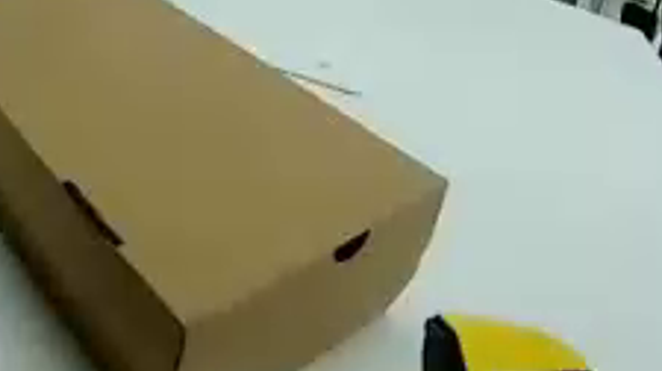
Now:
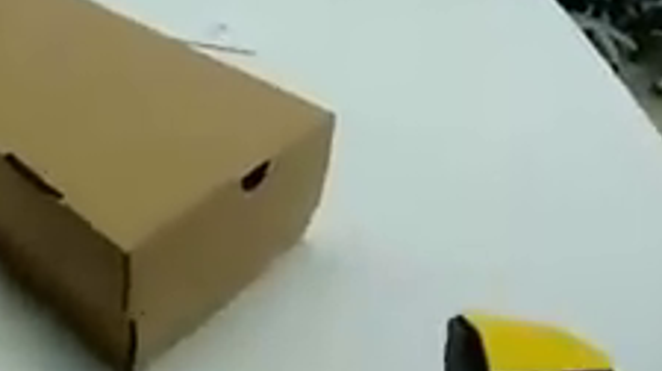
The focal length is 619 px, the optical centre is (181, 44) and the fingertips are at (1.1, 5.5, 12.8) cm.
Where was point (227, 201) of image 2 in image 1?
[312, 274]
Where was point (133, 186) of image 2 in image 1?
[210, 246]
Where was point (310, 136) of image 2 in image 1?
[418, 205]
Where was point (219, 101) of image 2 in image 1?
[320, 150]
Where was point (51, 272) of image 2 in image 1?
[99, 319]
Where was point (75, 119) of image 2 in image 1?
[149, 149]
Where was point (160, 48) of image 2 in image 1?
[259, 79]
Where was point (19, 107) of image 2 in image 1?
[91, 127]
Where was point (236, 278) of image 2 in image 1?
[304, 353]
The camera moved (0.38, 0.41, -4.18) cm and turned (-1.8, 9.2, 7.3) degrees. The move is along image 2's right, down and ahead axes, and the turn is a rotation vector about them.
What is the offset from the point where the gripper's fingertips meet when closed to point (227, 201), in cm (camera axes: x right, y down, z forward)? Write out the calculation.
Same point in image 1: (312, 274)
Lens distortion: too large to triangulate
Depth by eye ≈ 26.5 cm
Right of the camera ≈ 2.0 cm
Down from the camera ≈ 6.9 cm
From the fingertips = (right, down, depth) - fingertips = (2.0, 6.9, 26.5) - (1.1, 5.5, 12.8) = (0.9, 1.4, 13.7) cm
Between the fingers? no
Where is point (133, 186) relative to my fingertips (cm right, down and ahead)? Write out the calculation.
Same point in image 1: (210, 246)
Lens distortion: small
Corrected for the turn = (210, 246) rotated by (1.8, -9.2, -7.3) degrees = (135, 226)
Disparity in y = 226 - 186 = 40 px
Pixels from centre = 226 - 44 = 182 px
Depth = (focal length * move down - pixels from centre * move ahead) / disparity = (619 * 0.41 - 182 * (-4.18)) / 40 = (253.79 - (-760.76)) / 40 = 1014.55 / 40 = 25.4 cm
Right of the camera ≈ -2.0 cm
Down from the camera ≈ 6.0 cm
From the fingertips = (right, down, depth) - fingertips = (-2.0, 6.0, 25.4) - (1.1, 5.5, 12.8) = (-3.1, 0.5, 12.6) cm
Between the fingers? no
